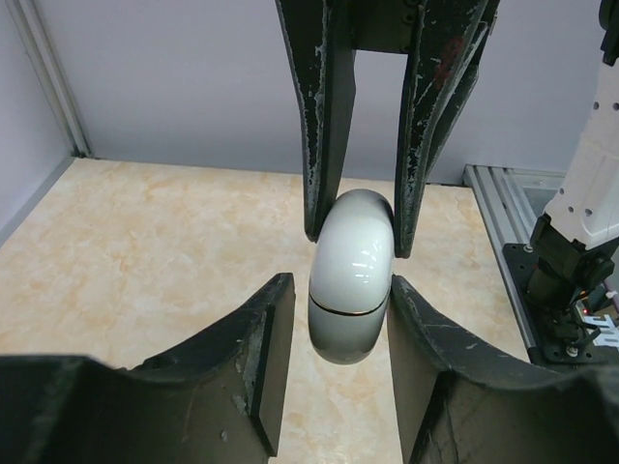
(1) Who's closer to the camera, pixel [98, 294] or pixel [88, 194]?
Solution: pixel [98, 294]
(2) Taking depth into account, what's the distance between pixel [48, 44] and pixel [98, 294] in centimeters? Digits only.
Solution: 42.8
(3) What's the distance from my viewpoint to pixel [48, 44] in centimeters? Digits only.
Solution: 68.7
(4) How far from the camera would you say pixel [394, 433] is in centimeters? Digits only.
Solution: 42.6
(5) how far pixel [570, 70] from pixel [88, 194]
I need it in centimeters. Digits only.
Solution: 80.2
